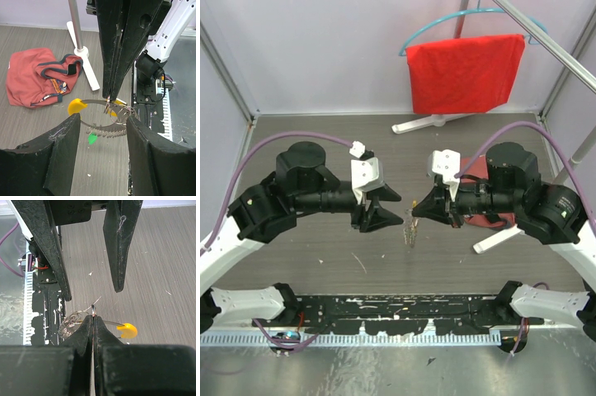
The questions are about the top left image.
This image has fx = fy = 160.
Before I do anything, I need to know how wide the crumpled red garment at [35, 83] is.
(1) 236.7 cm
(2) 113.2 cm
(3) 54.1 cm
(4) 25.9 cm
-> (4) 25.9 cm
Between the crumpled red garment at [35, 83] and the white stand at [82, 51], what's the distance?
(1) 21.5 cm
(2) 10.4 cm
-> (1) 21.5 cm
